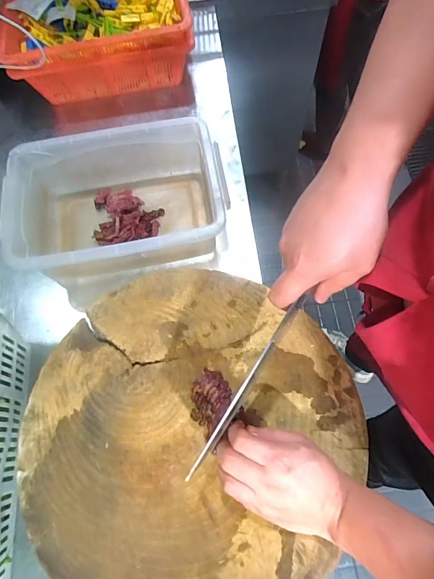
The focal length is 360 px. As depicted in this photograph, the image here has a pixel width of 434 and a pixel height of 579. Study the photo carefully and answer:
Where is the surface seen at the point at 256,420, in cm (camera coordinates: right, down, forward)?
(4.9, 16.0, 43.6)

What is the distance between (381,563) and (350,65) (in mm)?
1369

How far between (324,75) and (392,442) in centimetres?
122.9

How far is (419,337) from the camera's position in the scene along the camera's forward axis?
0.898 feet

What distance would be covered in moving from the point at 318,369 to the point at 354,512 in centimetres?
15.6

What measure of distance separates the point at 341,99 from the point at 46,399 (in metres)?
1.419

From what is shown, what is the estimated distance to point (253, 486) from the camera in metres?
0.352

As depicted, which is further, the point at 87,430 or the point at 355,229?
the point at 87,430

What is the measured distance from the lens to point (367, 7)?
988mm

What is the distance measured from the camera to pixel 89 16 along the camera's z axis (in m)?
0.702

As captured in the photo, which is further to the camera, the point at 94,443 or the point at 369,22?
the point at 369,22

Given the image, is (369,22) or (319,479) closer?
(319,479)

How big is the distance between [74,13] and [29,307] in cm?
57.6

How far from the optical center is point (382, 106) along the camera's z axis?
253 mm

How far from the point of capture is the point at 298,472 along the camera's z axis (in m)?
0.349

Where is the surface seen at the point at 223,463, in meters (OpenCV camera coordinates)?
(0.007, 0.180, 0.368)

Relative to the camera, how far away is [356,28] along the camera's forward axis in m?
1.057

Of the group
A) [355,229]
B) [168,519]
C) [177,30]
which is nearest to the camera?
[355,229]

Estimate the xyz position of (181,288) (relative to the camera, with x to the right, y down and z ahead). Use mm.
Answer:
(-49, -1, 493)

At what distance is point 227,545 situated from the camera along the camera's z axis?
1.281 ft

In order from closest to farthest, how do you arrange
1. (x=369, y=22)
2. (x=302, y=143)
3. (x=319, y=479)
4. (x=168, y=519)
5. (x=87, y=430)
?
(x=319, y=479), (x=168, y=519), (x=87, y=430), (x=369, y=22), (x=302, y=143)

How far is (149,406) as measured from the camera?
449 millimetres

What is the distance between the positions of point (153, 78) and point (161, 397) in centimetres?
65.4
